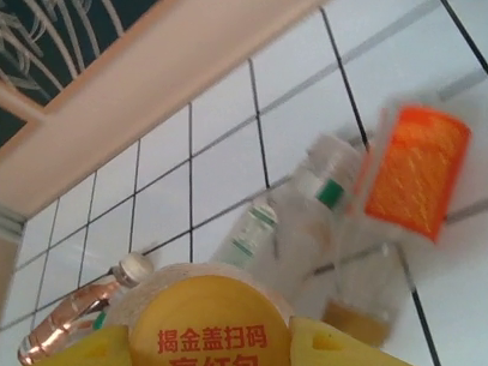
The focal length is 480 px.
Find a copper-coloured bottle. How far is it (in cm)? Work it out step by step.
Location: (66, 322)
Edges: (23, 365), (139, 256)
Size in the image = sqrt((139 - 23)^2 + (365 - 256)^2) = 159 px
Real size ≈ 16.5 cm
Distance from the camera = focal length * real size / size in the image = 480 * 16.5 / 159 = 49.8 cm
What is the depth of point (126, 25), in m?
0.58
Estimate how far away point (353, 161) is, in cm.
35.1
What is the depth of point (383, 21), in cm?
44.2
